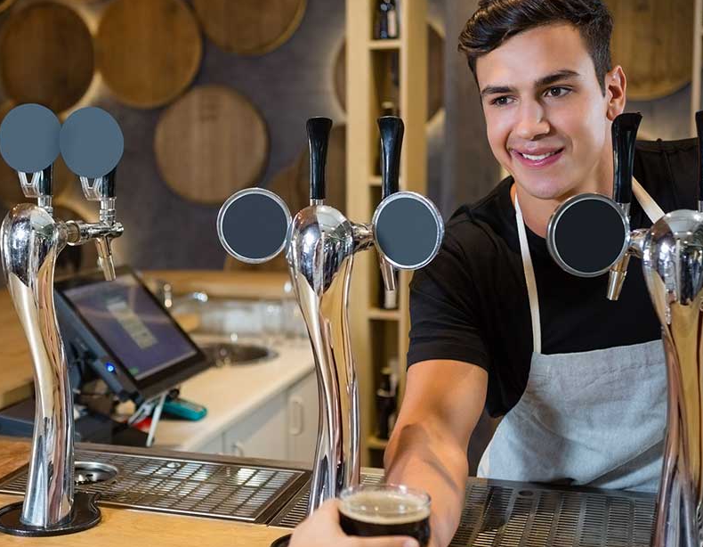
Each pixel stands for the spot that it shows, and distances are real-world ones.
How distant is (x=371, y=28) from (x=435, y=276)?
93.0 inches

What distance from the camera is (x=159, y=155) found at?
5676 millimetres

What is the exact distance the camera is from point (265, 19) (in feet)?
17.6

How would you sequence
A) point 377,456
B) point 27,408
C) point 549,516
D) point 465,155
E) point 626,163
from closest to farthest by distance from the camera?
point 626,163 < point 549,516 < point 27,408 < point 465,155 < point 377,456

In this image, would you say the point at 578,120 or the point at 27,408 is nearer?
the point at 578,120

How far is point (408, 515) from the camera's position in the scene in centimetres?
99

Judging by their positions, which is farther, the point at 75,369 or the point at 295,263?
the point at 75,369

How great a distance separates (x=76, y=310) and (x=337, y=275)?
119cm

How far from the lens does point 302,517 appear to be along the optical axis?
1.40 m

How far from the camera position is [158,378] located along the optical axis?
7.65 feet

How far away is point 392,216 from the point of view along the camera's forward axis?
1165 mm

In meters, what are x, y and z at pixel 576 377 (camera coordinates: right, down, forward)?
(0.40, 0.18, 1.72)

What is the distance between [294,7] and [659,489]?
15.1 feet

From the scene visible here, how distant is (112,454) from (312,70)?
399 cm

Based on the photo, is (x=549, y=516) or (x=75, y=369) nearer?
(x=549, y=516)

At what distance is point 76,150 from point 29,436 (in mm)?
884

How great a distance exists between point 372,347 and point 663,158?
7.67 feet

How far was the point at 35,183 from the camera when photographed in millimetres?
1366

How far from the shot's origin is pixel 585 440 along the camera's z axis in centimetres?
173

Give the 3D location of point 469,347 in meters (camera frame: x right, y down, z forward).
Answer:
(0.19, 0.12, 1.57)

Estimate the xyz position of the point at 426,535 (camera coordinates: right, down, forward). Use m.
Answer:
(0.08, 0.27, 0.99)

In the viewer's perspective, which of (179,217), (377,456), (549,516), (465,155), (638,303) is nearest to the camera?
(549,516)

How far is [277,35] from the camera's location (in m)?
5.36
